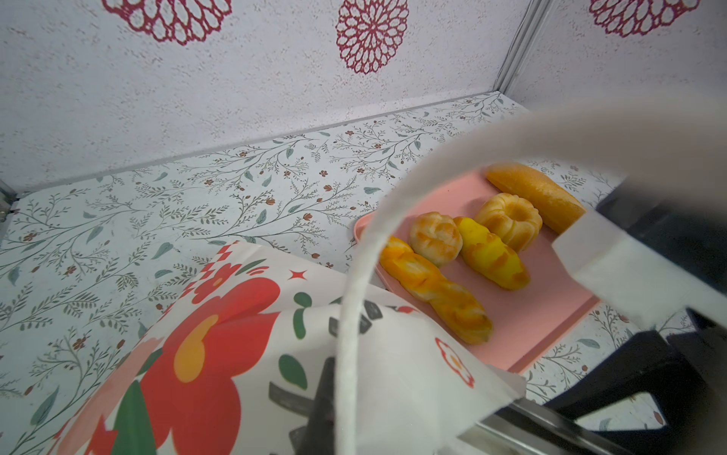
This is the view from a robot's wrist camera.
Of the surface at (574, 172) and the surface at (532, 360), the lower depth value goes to the surface at (532, 360).
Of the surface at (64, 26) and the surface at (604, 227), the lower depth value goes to the surface at (604, 227).
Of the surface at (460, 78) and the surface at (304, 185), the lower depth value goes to the surface at (304, 185).
